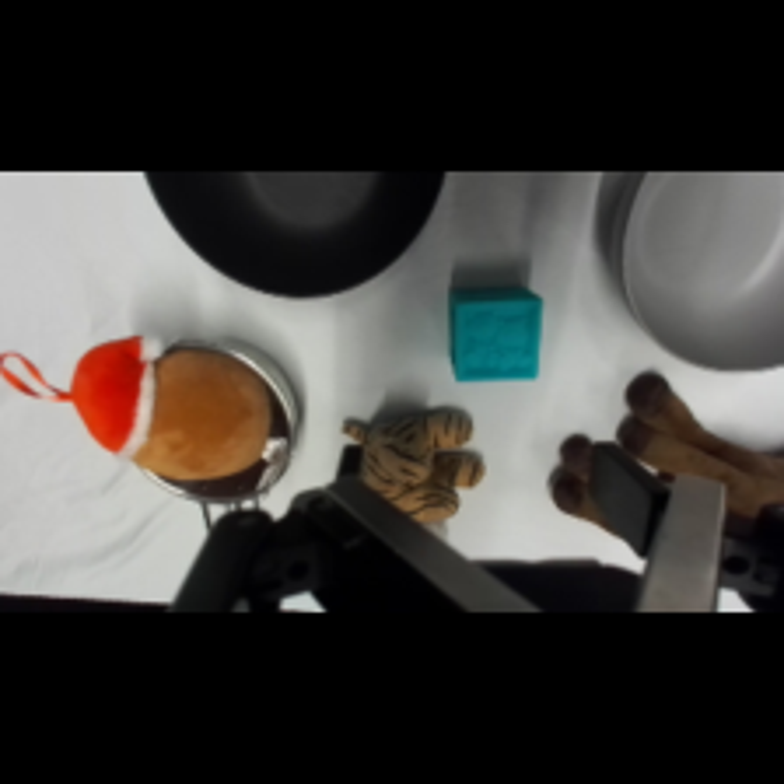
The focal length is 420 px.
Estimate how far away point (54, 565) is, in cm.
43.3
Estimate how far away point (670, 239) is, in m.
0.305
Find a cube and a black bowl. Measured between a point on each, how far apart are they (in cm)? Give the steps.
Cube: pixel (495, 330), depth ≈ 28.5 cm
Black bowl: pixel (295, 225), depth ≈ 30.6 cm
Offset across the image ≈ 16.0 cm
Depth offset = 30.6 − 28.5 = 2.1 cm
Straight-line distance = √(offset across the image² + depth offset²) = √(16.0² + 2.1²) = 16.1 cm
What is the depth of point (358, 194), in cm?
29.9
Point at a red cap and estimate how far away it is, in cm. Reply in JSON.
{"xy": [106, 397], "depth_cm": 26.2}
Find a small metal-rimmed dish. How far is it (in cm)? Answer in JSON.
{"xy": [278, 390], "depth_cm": 30.7}
